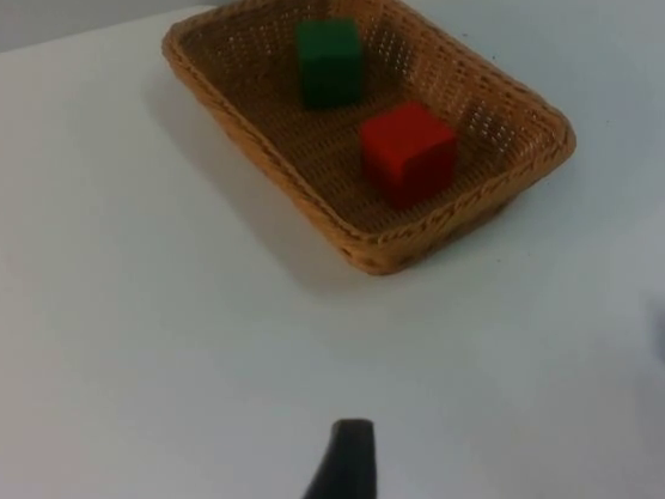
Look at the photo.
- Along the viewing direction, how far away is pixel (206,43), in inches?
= 23.7
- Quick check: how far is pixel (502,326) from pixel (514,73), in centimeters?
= 27.8
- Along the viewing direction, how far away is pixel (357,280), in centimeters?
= 50.6
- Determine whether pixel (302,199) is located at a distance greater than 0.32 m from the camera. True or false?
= true
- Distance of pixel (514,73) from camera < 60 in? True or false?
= true
